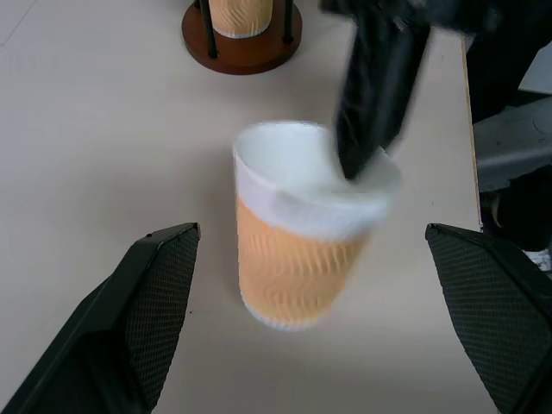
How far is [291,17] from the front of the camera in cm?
27.4

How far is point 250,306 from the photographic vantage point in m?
0.187

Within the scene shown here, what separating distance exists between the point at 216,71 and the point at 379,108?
186mm

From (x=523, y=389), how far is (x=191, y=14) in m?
0.321

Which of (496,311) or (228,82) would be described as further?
(228,82)

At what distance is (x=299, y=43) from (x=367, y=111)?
0.185 meters

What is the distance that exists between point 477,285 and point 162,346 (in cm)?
7.2

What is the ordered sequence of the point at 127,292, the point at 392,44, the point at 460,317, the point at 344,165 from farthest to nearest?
the point at 344,165 → the point at 392,44 → the point at 460,317 → the point at 127,292

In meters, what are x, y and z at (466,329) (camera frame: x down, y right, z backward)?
(0.030, 0.047, -0.083)

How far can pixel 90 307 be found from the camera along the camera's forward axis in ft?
0.201

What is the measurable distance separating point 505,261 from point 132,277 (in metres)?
0.076

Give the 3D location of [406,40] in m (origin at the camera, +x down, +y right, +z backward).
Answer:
(-0.056, 0.044, -0.113)

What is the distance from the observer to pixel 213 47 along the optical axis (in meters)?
0.263

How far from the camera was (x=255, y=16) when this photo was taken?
266 millimetres

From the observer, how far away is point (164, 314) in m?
0.075

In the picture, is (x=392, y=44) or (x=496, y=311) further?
(x=392, y=44)

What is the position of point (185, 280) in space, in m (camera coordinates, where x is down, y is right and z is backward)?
(0.019, -0.024, -0.091)

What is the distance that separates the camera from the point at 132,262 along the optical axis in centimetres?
7.0

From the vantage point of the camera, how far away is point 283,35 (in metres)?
0.278

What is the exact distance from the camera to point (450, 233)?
0.295ft

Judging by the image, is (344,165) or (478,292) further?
(344,165)

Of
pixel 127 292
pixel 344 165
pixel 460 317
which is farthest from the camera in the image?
pixel 344 165

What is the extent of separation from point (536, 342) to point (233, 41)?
0.281m
